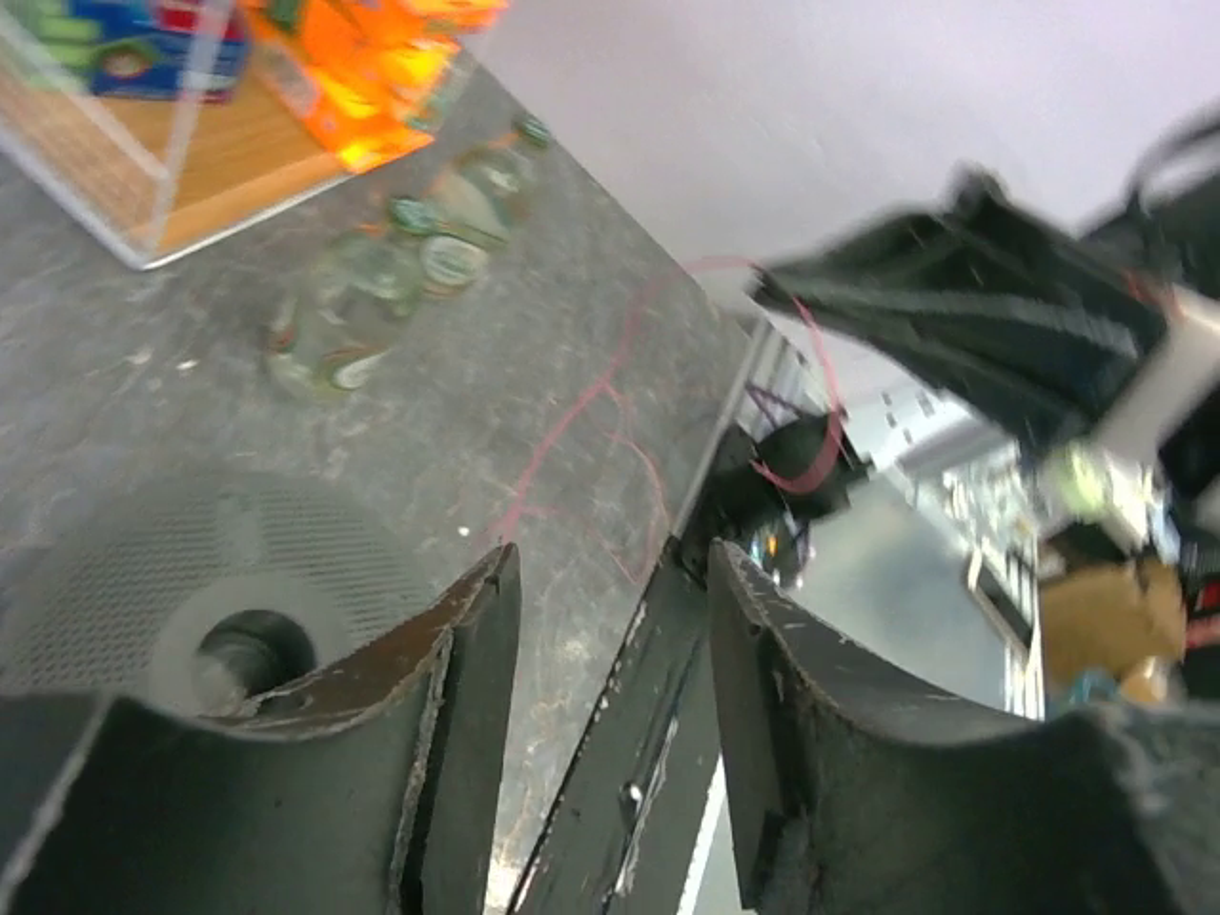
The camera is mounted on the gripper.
Which side of the frame should the arm head for if it wants to touch the green-capped bottle at (349, 305): left or right?
=> left
Sweeping sideways from the photo's centre, which direction gets you to the edge without ever passing the grey perforated spool, right or left?
=> right
Looking from the camera, where would a wedge on the grey perforated spool stop it from drifting sideways into the green-capped bottle at (349, 305), left or right?
=> right
